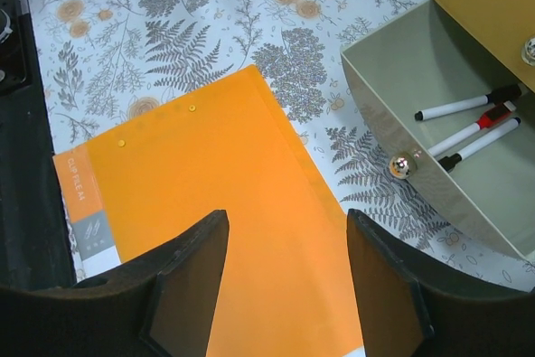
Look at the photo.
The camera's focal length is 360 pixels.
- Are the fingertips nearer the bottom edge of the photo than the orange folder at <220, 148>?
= yes
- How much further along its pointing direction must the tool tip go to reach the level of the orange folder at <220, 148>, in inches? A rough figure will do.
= 7
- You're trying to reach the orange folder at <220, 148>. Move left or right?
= left
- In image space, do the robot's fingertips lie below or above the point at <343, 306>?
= above
